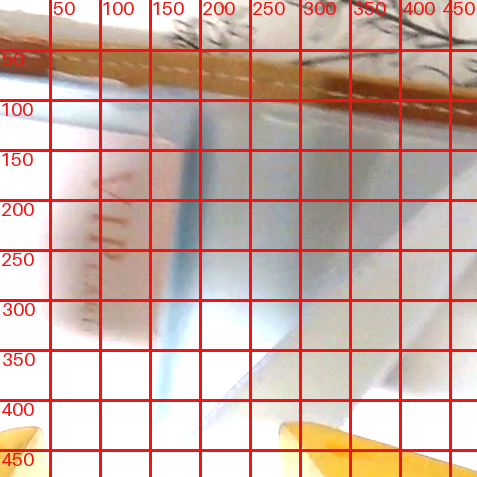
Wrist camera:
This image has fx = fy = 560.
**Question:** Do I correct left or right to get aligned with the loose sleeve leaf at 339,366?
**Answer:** Right

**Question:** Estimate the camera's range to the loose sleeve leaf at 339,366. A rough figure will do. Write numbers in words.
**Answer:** Ten centimetres

